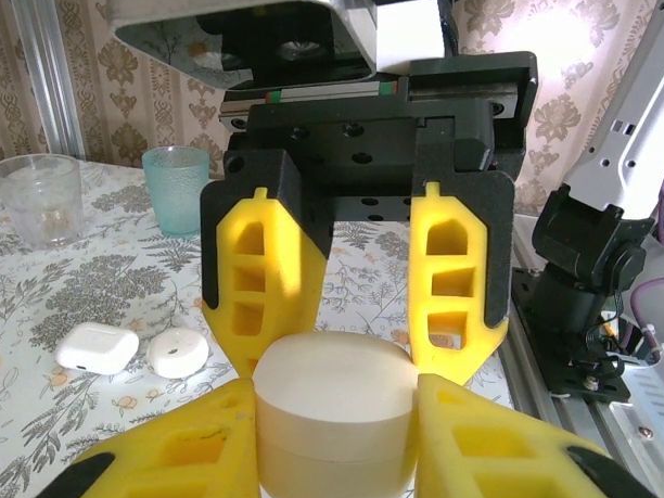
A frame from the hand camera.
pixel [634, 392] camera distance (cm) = 39
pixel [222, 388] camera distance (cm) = 9
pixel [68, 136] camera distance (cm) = 75
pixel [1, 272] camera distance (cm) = 44
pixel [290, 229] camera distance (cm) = 13
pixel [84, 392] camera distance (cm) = 32
